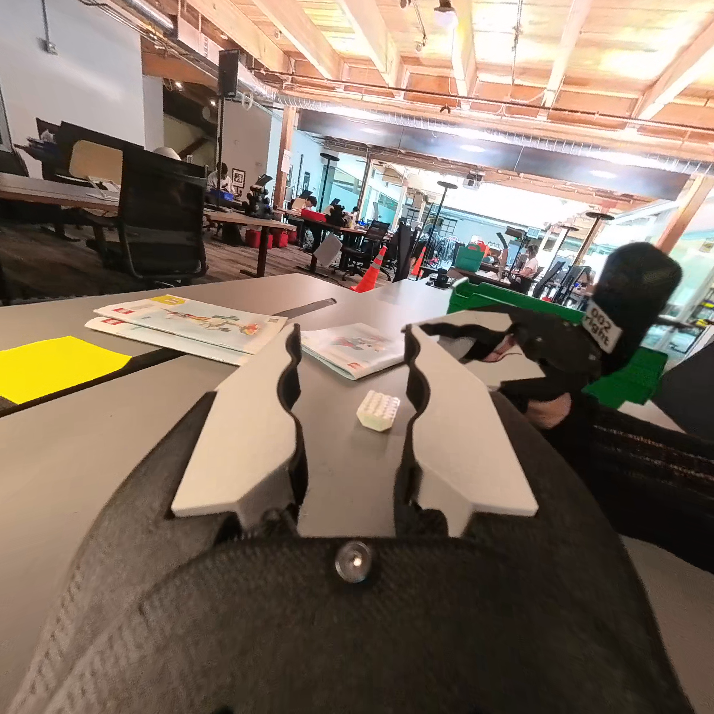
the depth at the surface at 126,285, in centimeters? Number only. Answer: 242.6
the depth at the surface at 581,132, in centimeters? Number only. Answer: 439.0
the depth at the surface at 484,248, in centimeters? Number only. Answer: 465.7
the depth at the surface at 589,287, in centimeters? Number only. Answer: 463.8
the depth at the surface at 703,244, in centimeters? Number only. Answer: 459.9
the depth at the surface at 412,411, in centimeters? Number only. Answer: 30.6
